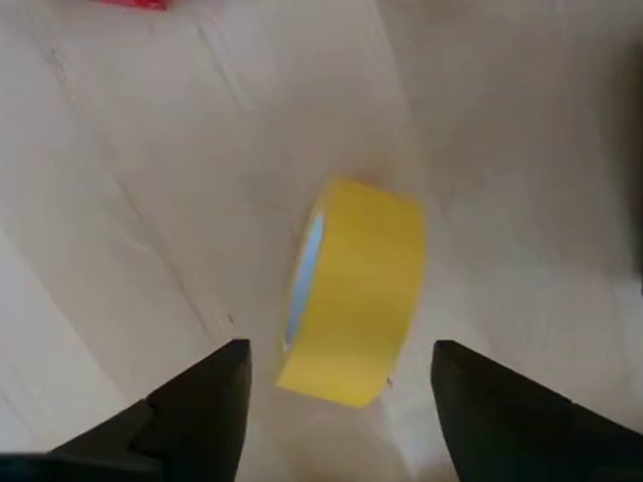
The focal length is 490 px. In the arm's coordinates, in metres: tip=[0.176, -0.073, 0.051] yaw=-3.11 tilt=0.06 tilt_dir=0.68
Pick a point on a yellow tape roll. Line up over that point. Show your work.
Yellow tape roll: at (351, 294)
Where the gripper would land: (339, 355)
Offset right in the image: about 0.002 m
Offset up in the image: about 0.015 m
Image right, in the arm's axes = (cos(yaw), sin(yaw)) = (cos(-3.11), sin(-3.11)) = (-1.000, -0.032)
Image up, in the arm's axes = (-sin(yaw), cos(yaw)) = (0.032, -1.000)
Move = offset right * image right + offset up * image up = 0.002 * (-1.000, -0.032) + 0.015 * (0.032, -1.000) = (-0.002, -0.015) m
Goal = tip + move = (0.176, -0.073) + (-0.002, -0.015) = (0.174, -0.088) m
Length of the move = sqrt((-0.002)^2 + (-0.015)^2) = 0.015 m
Lined up to begin with (within 0.02 m)? 0.015 < 0.02, so yes
